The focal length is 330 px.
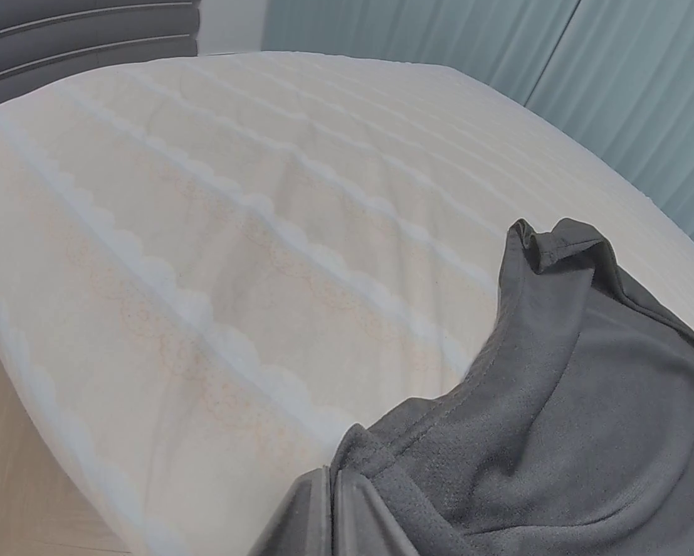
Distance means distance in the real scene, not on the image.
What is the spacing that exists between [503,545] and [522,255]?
0.21 m

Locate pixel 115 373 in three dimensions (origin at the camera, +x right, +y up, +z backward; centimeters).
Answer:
(-9.4, -3.7, -11.0)

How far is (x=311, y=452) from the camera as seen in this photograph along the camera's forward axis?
0.11 m

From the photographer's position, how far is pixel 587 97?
3.687 ft

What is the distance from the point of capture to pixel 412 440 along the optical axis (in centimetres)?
10.7

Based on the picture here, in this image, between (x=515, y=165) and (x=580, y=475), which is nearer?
(x=580, y=475)

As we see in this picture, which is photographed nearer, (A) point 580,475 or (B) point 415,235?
(A) point 580,475

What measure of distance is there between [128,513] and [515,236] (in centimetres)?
31.2

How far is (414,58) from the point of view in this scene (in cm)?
146.1

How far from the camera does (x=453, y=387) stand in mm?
150

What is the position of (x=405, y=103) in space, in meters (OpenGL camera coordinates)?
(0.091, 0.274, -0.478)

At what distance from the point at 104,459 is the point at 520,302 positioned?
0.23 metres

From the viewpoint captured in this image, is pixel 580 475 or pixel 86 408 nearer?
pixel 86 408

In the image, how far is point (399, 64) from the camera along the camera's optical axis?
0.82 metres

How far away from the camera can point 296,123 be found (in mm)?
303

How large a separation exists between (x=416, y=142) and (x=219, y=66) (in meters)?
0.28

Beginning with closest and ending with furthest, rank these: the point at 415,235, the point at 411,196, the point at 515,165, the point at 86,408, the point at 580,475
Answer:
the point at 86,408
the point at 580,475
the point at 415,235
the point at 411,196
the point at 515,165

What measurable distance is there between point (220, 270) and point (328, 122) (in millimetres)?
239

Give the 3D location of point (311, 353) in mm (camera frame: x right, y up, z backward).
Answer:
(-16, -34, -142)

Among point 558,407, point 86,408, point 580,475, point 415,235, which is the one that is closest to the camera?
point 86,408

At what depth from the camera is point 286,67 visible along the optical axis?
45.7cm

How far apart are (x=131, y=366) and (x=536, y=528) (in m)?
0.18

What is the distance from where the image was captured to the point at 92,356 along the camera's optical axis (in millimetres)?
111
